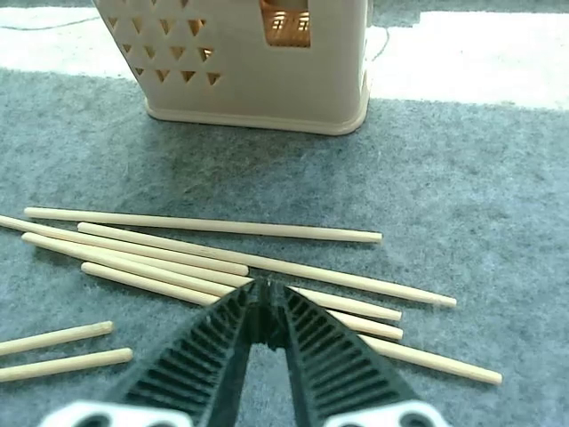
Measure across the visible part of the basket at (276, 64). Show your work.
Actual size ≈ 13.1 cm
Edge pixels: (130, 67), (364, 67)
Apparent size = 364 − 130 = 234 px
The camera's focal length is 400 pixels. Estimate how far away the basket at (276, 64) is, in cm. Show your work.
Depth = focal length × actual size ÷ apparent size = 400 × 13.1 ÷ 234 = 22.4 cm
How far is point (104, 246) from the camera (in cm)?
20.6
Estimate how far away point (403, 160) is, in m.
0.224
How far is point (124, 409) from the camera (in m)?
0.072
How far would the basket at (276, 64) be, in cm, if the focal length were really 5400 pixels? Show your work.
Depth = focal length × actual size ÷ apparent size = 5400 × 13.1 ÷ 234 = 302.3 cm
